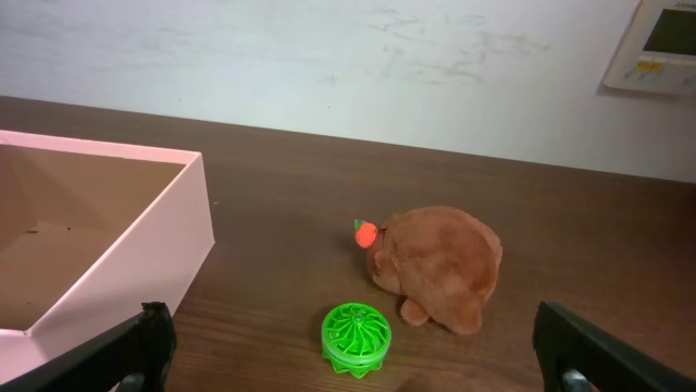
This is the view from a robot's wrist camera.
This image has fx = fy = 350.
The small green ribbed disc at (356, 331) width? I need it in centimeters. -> Around 4.9 cm, I'd say.
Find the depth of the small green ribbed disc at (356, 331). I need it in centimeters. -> About 25.6 cm from the camera.
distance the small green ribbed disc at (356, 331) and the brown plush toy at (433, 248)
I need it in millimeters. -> 86 mm
